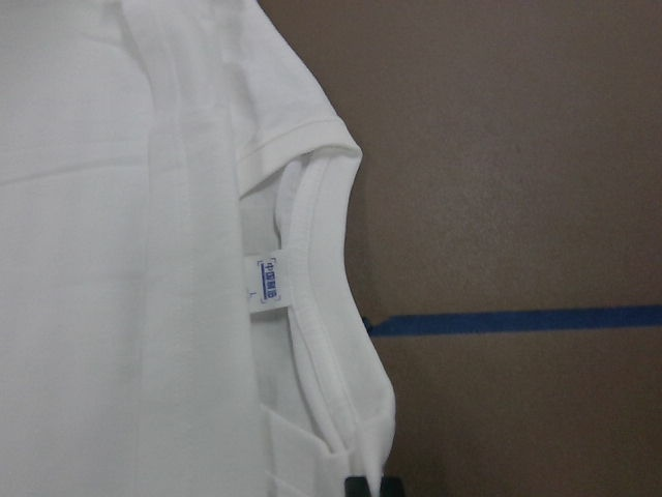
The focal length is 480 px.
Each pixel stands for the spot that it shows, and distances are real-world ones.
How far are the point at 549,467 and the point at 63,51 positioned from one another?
36.7cm

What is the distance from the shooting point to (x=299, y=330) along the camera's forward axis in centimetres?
19.8

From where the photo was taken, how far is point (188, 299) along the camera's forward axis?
0.704 ft

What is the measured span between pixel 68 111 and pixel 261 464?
0.240m

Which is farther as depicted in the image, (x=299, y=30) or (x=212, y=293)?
(x=299, y=30)

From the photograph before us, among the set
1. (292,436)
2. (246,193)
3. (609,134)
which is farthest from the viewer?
(609,134)

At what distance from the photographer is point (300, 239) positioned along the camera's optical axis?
21.8 cm

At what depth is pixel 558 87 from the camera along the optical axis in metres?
0.286

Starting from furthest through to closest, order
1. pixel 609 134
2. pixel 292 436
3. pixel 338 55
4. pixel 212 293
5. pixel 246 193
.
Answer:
pixel 338 55 → pixel 609 134 → pixel 246 193 → pixel 212 293 → pixel 292 436

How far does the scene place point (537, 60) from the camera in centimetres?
29.8

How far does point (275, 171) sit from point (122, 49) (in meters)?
0.156

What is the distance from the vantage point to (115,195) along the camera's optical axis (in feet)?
0.838

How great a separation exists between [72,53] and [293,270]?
0.765 ft

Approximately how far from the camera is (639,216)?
0.787ft

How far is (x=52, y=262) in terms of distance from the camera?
0.797 feet

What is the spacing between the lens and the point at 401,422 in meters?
0.199

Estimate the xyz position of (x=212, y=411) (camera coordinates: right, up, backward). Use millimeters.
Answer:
(-48, -65, -190)

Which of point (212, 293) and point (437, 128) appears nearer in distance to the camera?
point (212, 293)

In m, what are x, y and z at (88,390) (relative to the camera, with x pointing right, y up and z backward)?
(-0.107, -0.063, -0.209)

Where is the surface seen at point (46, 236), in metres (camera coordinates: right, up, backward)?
(-0.150, 0.005, -0.251)

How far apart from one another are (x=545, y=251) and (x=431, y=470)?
0.384ft

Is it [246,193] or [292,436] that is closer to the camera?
[292,436]

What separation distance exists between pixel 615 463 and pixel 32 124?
0.349 m
